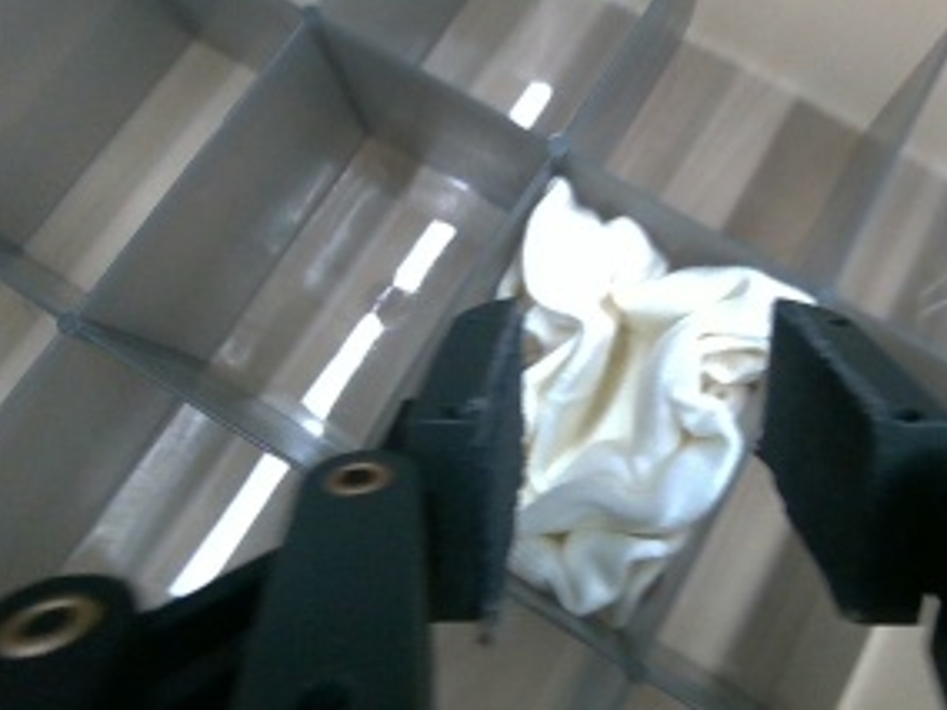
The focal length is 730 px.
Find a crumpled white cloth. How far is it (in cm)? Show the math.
Position in the image: (628, 445)
Endpoints: (527, 580), (668, 270)
Size in the image = sqrt((668 - 527)^2 + (580 - 270)^2) = 341 px
Physical size ≈ 6.7 cm
Distance from the camera = focal length * physical size / size in the image = 730 * 6.7 / 341 = 14.3 cm
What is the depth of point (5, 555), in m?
0.15
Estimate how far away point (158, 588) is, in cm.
16.8
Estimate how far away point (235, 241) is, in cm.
16.6
